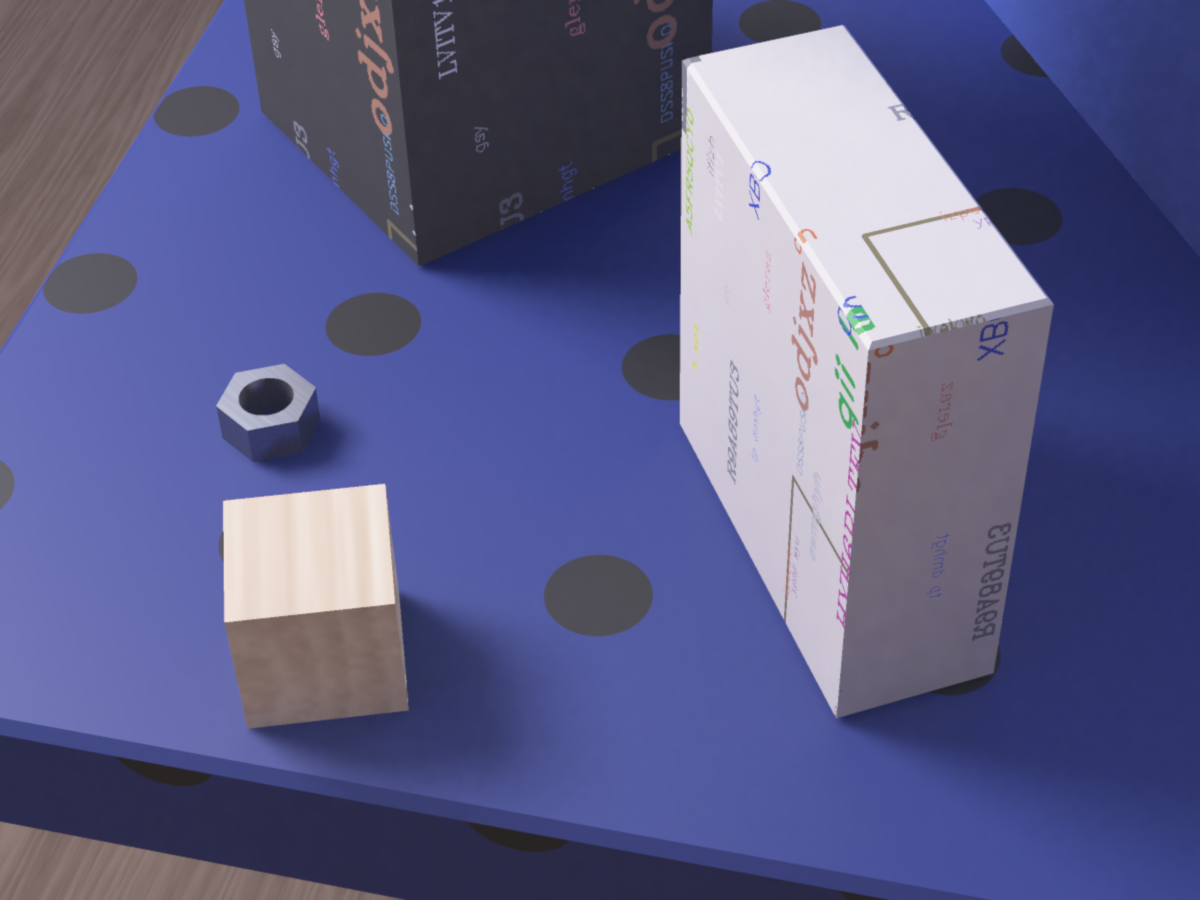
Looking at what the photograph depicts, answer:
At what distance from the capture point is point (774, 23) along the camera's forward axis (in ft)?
1.65

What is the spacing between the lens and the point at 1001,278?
12.27 inches

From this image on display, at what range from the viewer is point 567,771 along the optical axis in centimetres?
35.4

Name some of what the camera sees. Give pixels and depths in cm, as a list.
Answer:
- box (853, 364): 31.0 cm

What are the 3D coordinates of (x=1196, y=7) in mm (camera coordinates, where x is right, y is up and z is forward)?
(114, 84, 420)

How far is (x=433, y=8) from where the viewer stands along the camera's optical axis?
406mm

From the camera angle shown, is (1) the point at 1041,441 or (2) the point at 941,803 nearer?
(2) the point at 941,803

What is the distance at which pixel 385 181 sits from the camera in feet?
1.44

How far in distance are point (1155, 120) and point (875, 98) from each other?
0.409 ft

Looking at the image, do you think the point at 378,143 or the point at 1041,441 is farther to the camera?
the point at 378,143

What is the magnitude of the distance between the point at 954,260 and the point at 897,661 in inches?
2.87

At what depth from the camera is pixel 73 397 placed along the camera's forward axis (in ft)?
1.38

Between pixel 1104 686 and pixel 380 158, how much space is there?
175mm

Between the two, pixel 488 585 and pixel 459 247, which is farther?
pixel 459 247

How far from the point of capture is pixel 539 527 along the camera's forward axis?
0.39 metres

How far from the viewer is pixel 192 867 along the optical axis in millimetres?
1244

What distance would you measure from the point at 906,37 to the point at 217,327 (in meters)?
0.17

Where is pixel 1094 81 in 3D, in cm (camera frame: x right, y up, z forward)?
(10.5, 7.8, 46.7)
